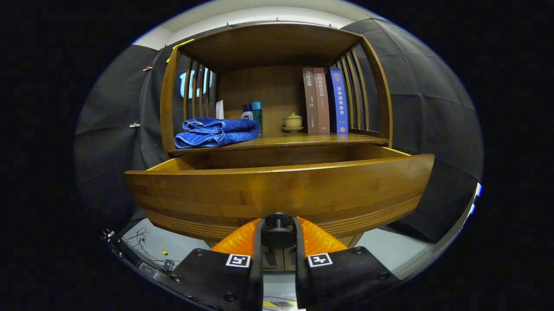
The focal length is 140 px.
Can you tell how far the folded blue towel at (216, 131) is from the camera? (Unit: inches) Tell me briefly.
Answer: Estimated at 10 inches.
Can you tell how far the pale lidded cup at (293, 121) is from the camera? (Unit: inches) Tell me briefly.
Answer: Estimated at 19 inches.
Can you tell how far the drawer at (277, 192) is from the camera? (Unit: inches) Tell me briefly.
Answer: Estimated at 5 inches.
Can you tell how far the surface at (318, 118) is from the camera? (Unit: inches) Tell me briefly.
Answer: Estimated at 16 inches.
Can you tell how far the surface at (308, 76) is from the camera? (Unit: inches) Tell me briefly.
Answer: Estimated at 15 inches.
